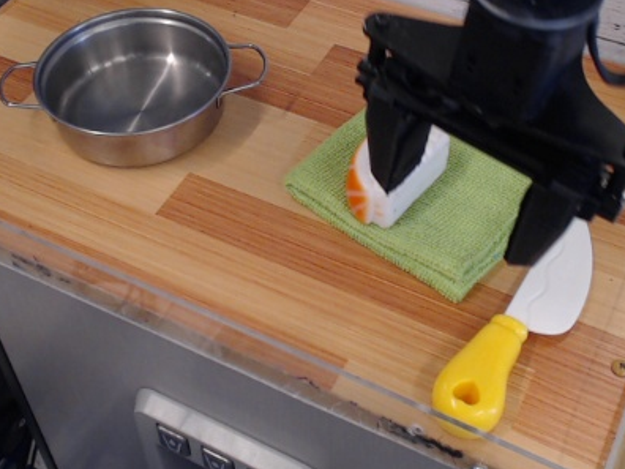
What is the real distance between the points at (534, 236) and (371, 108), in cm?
7.1
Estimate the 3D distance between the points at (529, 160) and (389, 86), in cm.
5.3
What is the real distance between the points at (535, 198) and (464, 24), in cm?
6.4
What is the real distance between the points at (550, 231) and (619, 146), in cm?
3.9
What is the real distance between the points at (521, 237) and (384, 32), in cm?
8.5
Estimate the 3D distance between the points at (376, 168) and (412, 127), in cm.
2.1
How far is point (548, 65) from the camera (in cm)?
28.9
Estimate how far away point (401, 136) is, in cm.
34.0
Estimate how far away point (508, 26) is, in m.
0.281
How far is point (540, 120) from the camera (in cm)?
30.2
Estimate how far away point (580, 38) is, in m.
0.310
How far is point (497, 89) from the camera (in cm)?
29.9
